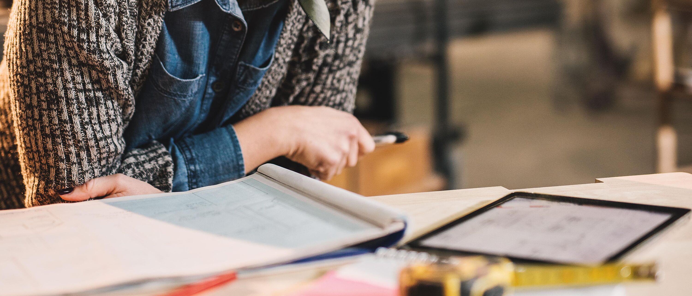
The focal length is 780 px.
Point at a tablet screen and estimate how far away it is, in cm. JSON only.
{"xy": [549, 231], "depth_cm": 66.0}
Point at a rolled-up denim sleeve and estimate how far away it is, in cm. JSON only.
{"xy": [206, 159], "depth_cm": 94.7}
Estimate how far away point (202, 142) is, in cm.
95.5
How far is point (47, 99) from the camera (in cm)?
83.0
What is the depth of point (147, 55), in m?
0.883
